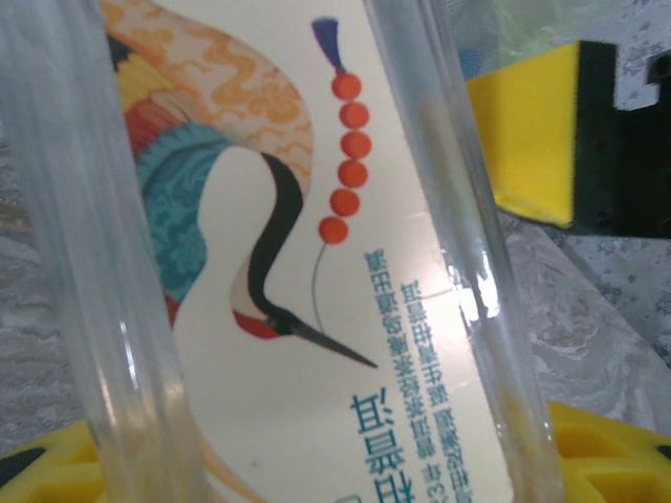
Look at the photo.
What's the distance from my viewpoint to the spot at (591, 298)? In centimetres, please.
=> 55.7 cm
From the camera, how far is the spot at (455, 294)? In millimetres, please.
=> 49 mm
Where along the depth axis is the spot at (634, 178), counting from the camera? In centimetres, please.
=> 13.3 cm
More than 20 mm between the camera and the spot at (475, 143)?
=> Yes
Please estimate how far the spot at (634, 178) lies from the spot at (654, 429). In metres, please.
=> 0.452 m
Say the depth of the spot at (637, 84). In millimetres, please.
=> 548 mm
